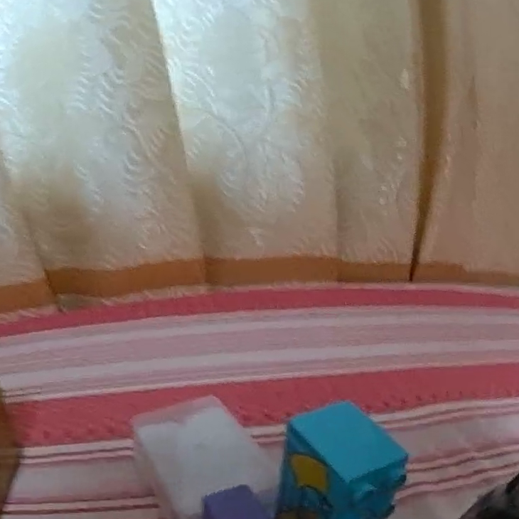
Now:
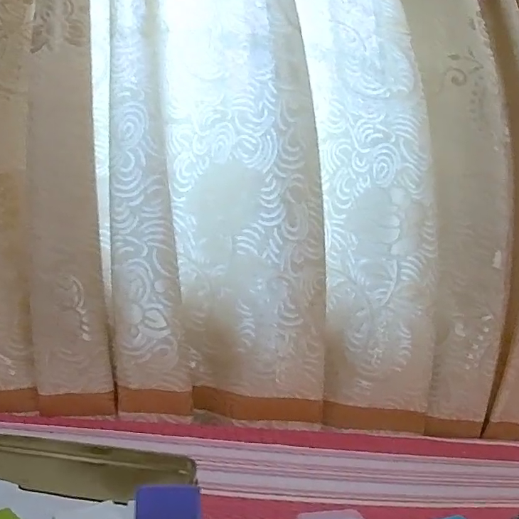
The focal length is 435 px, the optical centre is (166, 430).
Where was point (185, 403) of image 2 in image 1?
[42, 292]
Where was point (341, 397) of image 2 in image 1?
[226, 250]
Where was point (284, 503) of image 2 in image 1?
[142, 393]
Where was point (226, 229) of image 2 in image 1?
[50, 92]
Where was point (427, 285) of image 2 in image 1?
[313, 110]
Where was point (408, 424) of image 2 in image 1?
[316, 272]
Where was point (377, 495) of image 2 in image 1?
[269, 364]
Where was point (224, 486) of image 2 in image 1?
[74, 384]
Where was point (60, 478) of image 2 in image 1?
out of view
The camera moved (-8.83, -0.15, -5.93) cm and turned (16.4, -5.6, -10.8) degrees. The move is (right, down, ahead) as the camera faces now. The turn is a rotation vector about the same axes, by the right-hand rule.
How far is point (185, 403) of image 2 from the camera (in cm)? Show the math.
In image 1: (42, 292)
Lens distortion: too large to triangulate
Depth ~ 50.5 cm
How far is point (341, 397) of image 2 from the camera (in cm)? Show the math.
In image 1: (226, 250)
Lens distortion: too large to triangulate
Depth ~ 50.3 cm
